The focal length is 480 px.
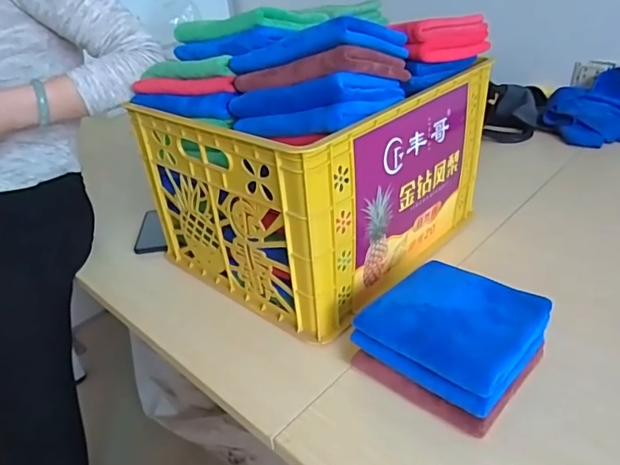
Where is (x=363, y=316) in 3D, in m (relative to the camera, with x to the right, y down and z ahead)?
(0.065, 0.101, 0.584)

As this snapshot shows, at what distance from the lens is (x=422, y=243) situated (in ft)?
2.706

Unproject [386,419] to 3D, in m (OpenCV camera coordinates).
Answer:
(0.086, 0.210, 0.545)

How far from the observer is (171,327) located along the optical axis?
0.735 m

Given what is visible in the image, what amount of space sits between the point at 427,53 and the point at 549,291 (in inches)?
15.42

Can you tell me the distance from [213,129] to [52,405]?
0.867 meters

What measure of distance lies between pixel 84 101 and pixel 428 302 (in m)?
0.563

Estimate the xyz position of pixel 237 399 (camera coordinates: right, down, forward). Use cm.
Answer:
(-9.2, 21.1, 60.7)

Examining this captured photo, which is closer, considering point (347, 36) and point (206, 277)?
point (347, 36)

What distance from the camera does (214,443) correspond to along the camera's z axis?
127.7cm

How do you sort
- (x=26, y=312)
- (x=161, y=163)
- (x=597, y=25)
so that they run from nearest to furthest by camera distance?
(x=161, y=163) < (x=26, y=312) < (x=597, y=25)

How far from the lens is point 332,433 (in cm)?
54.0

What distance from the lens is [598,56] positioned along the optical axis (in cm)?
138.2

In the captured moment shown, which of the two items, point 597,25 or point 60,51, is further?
point 597,25

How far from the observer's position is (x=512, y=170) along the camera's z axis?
44.12 inches

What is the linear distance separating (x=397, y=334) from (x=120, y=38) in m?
0.582

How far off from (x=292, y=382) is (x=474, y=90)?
551 millimetres

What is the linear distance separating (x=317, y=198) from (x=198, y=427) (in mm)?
1018

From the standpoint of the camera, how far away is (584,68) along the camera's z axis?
4.655 feet

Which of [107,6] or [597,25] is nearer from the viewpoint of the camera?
[107,6]

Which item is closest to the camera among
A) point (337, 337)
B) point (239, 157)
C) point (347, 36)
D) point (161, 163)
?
point (347, 36)

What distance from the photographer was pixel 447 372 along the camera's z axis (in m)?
0.513

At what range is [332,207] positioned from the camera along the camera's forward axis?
1.911 ft
